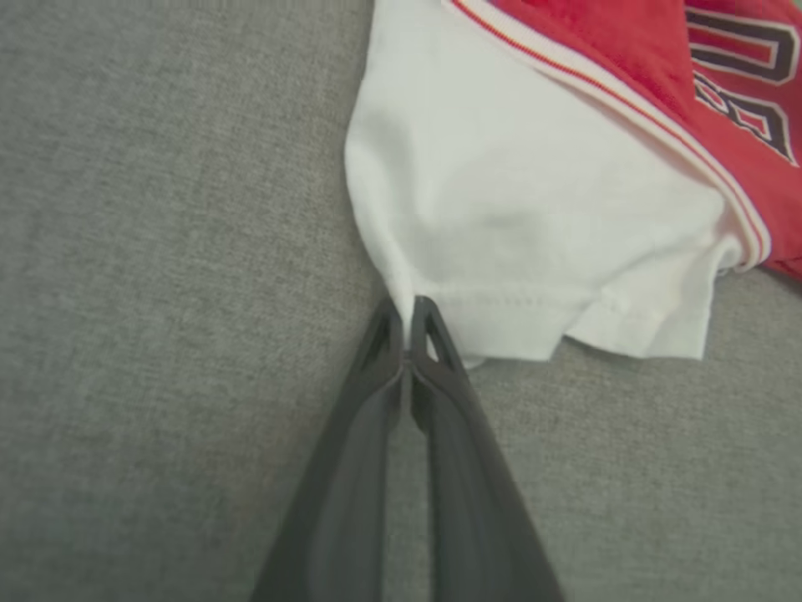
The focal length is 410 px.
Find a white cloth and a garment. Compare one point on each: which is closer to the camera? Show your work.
White cloth: pixel (538, 220), depth ≈ 10.4 cm
Garment: pixel (779, 107), depth ≈ 17.5 cm
Depths: 10.4 < 17.5
Answer: white cloth
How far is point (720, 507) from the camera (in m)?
0.115
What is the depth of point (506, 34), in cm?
13.1
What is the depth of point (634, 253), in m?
0.111
